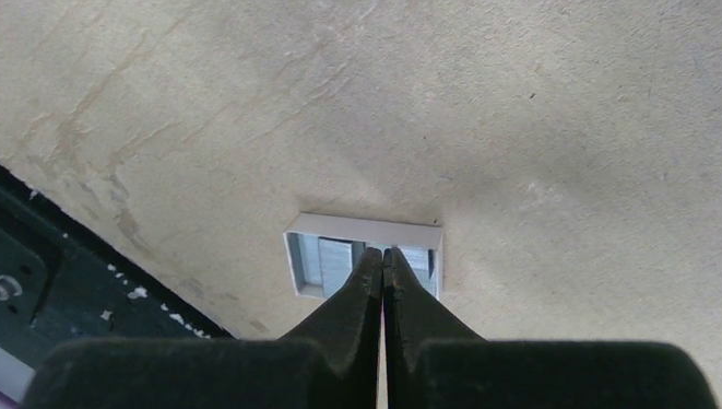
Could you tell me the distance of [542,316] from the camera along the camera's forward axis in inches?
6.63

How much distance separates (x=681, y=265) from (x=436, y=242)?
77mm

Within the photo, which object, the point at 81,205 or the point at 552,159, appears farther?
the point at 81,205

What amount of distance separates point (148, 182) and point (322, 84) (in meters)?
0.092

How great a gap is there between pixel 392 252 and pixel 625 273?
7.8 cm

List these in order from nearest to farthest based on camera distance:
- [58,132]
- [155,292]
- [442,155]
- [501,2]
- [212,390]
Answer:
[212,390]
[501,2]
[442,155]
[58,132]
[155,292]

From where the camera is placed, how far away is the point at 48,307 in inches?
10.21

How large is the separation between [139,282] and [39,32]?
0.374ft

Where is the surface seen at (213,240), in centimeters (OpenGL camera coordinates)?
(-6.1, -1.5, -20.1)

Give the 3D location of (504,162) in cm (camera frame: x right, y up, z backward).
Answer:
(4.4, 1.3, -14.3)

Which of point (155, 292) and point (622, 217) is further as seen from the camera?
point (155, 292)

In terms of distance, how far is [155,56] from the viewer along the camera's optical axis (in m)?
0.164

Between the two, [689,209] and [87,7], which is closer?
[689,209]

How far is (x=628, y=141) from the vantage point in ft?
0.421

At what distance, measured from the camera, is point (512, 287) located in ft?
0.545

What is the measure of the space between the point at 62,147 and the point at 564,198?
0.195 metres

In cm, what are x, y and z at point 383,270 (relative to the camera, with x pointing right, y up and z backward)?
(0.6, -1.7, -12.1)

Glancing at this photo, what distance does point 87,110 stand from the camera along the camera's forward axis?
0.611 feet

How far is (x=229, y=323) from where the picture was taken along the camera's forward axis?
22.8cm

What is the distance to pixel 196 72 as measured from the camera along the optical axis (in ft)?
0.532

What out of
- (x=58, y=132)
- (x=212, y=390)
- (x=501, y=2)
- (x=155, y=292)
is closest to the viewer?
(x=212, y=390)

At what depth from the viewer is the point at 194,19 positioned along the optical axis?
15.2 centimetres

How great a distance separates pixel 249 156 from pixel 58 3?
0.265 feet
